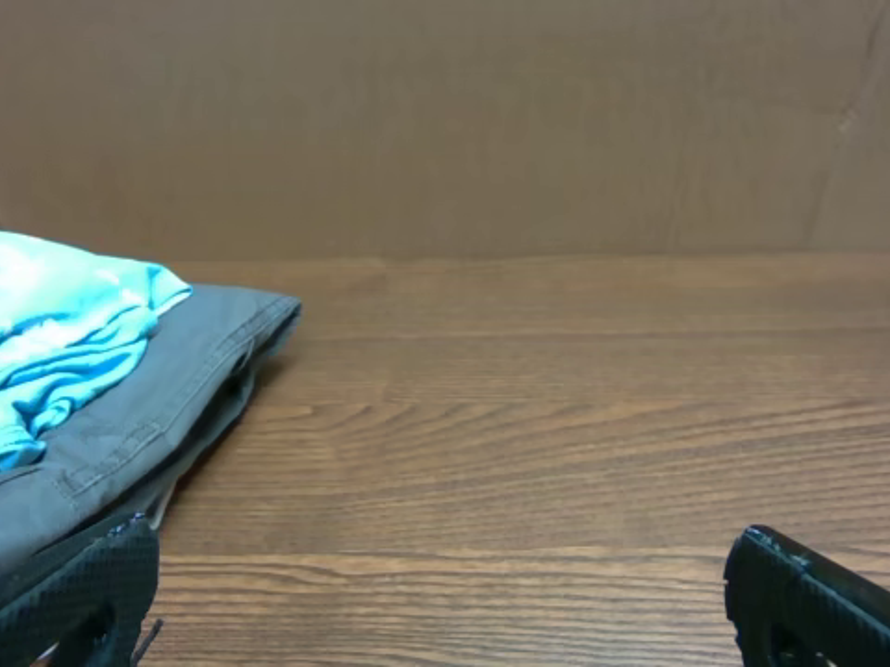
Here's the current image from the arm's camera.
Pushing it toward the image centre, which direction does the light blue garment located at 2,325 go: left or right?
Answer:
right
Swinging the camera to the right, is the light blue garment located at 2,325 lost from view earlier or later than the middle of the current shot?
Answer:
earlier
